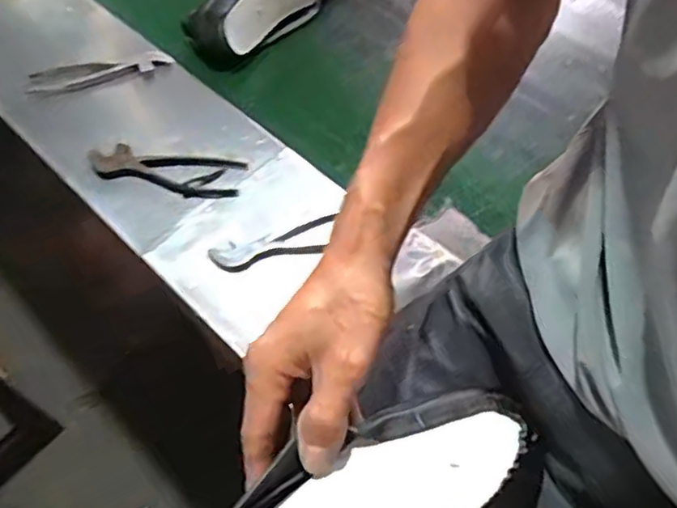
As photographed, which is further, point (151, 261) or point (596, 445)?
point (151, 261)

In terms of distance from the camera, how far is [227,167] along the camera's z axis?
0.777m

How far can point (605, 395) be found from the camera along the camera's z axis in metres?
0.351

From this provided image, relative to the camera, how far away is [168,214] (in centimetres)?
74.9

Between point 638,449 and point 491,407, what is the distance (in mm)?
96

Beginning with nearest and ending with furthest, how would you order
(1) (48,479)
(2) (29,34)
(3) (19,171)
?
(2) (29,34) < (1) (48,479) < (3) (19,171)

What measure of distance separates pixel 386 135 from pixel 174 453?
3.770 ft

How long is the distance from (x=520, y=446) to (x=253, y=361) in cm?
18.0

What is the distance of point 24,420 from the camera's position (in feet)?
4.119

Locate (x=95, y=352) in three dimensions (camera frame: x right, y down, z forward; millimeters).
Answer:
(-518, 210, 1363)

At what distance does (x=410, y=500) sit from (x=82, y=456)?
112.0cm

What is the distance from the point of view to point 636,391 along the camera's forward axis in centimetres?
33.9

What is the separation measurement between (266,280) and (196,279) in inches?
3.02

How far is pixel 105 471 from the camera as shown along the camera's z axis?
1.297 metres

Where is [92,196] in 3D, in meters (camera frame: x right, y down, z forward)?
(-0.297, -0.070, 0.771)

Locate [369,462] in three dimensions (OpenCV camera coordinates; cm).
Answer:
(1.8, 12.0, 36.7)

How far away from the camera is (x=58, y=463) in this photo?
128.4cm

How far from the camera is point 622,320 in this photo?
0.346 metres

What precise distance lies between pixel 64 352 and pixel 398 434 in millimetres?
1126

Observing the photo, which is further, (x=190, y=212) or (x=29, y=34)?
(x=29, y=34)

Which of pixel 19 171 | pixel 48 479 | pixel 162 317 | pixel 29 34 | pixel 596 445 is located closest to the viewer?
pixel 596 445

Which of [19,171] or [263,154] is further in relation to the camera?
[19,171]

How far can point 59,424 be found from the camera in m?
1.294
